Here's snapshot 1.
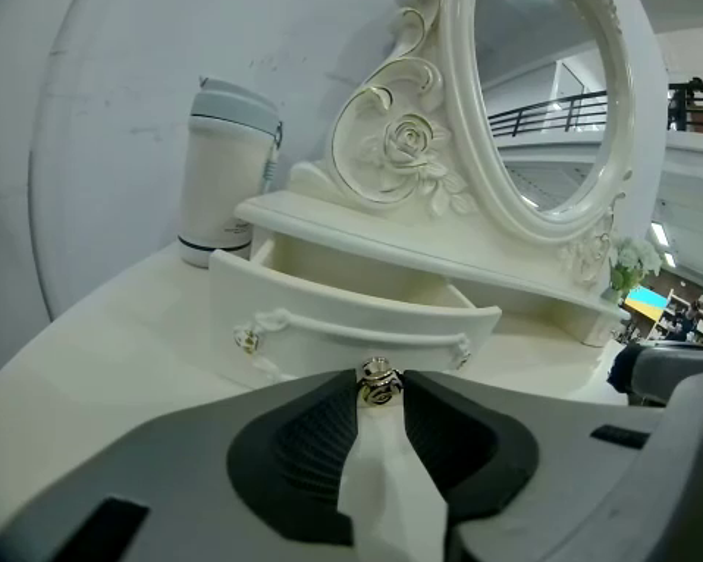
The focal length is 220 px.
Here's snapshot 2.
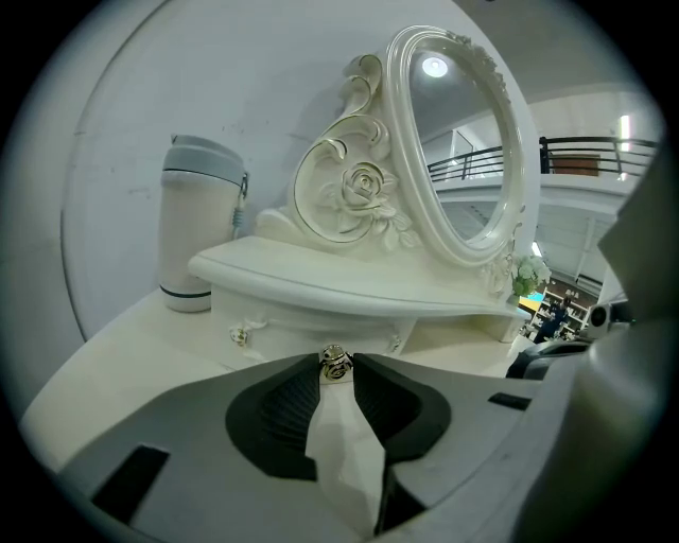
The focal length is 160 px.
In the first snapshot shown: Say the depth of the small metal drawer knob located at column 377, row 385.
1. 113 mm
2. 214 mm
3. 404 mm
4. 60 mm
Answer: 1
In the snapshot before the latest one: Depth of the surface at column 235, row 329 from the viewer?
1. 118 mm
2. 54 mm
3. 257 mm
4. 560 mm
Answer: 1
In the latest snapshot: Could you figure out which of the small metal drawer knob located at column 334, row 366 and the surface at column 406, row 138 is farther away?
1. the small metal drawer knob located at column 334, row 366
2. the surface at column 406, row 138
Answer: 2
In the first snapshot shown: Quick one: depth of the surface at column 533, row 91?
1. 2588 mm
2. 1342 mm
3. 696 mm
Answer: 1
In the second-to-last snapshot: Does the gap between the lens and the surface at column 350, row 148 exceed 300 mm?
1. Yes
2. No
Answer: 2
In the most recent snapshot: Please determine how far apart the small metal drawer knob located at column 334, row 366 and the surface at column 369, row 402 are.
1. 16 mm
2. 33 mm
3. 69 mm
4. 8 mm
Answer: 2
